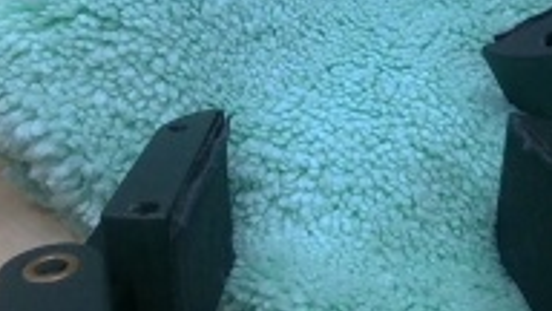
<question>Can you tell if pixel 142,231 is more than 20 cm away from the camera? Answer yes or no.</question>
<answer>No.</answer>
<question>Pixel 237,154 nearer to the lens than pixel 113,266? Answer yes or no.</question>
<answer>No.</answer>
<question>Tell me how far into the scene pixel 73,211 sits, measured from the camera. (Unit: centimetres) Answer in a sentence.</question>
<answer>The distance from the camera to pixel 73,211 is 9.4 cm.</answer>
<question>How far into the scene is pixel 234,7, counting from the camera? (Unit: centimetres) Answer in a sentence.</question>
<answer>The estimated depth of pixel 234,7 from the camera is 10.6 cm.</answer>
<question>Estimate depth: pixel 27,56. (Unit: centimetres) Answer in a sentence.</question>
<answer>The distance between the camera and pixel 27,56 comes out to 9.0 cm.</answer>
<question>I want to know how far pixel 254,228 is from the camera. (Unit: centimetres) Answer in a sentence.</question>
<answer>From the viewpoint of this photo, pixel 254,228 is 9.6 cm away.</answer>
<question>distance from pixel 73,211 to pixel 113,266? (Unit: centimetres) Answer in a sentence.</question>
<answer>The vector from pixel 73,211 to pixel 113,266 has a length of 2.5 cm.</answer>
